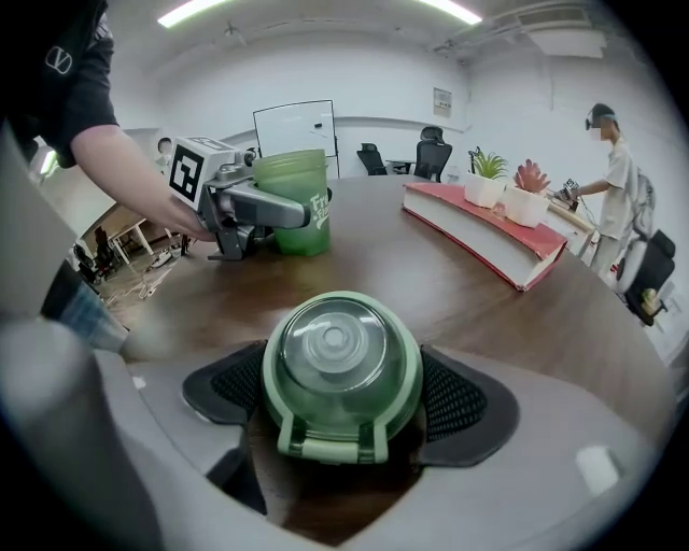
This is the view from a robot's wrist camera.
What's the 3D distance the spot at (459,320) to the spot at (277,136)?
It comes to 311 cm.
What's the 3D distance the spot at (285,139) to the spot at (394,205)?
It comes to 279 cm.
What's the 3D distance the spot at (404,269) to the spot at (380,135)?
It comes to 338 cm.
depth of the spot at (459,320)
About 12 cm.
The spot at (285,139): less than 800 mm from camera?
no
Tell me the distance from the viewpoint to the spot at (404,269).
It's roughly 17 cm from the lens.
